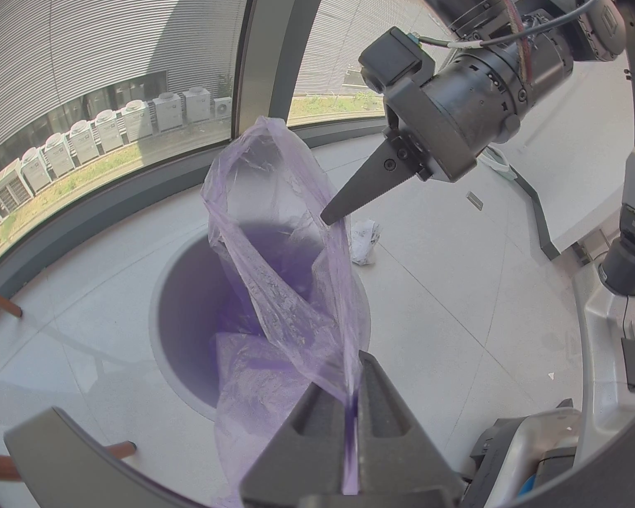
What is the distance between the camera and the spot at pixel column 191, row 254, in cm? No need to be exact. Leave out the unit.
23
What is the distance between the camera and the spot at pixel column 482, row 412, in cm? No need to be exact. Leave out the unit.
41
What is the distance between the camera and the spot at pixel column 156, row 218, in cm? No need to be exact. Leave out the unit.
48
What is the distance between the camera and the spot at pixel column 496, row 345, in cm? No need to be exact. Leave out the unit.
54
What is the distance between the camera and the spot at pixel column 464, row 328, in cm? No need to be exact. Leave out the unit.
54
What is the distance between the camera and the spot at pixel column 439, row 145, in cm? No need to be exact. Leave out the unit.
7
